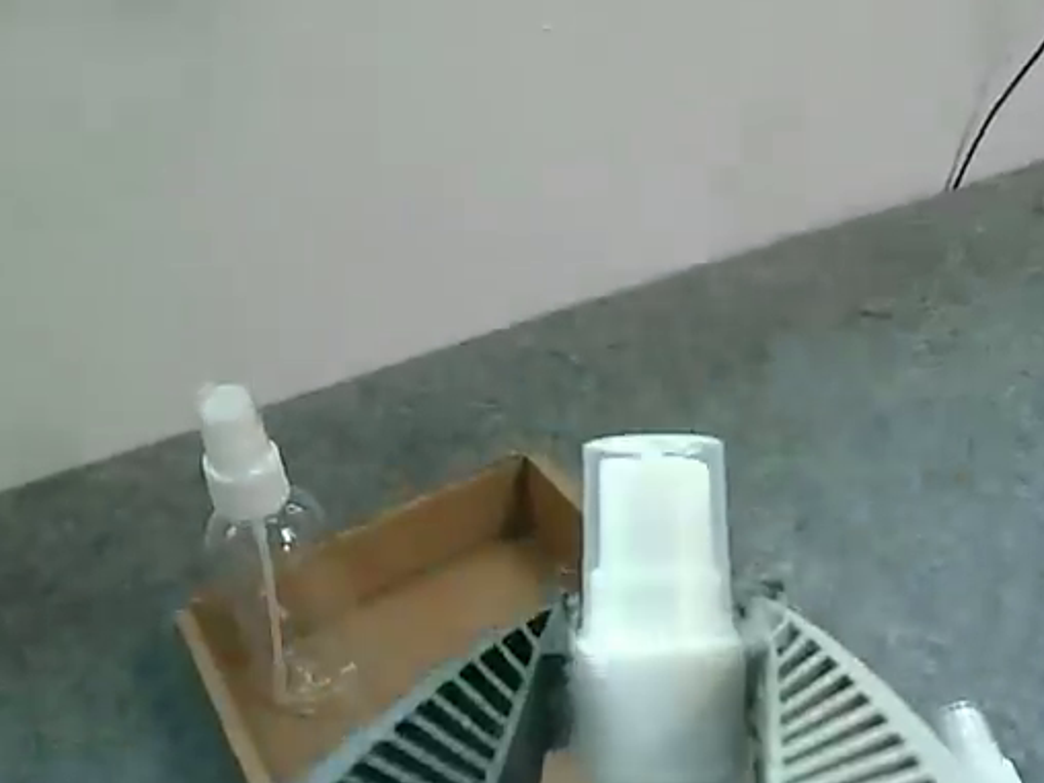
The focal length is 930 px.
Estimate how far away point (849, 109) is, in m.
0.58
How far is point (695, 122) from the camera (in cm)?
52.5
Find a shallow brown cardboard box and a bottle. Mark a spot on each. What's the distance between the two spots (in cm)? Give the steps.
Shallow brown cardboard box: at (459, 564), depth ≈ 40.3 cm
Bottle: at (268, 525), depth ≈ 28.9 cm
Gap across the image ≈ 4.6 cm
Depth gap = 40.3 - 28.9 = 11.4 cm
Straight-line distance = √(gap across the image² + depth gap²) = √(4.6² + 11.4²) = 12.3 cm
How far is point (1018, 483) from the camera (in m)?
0.45
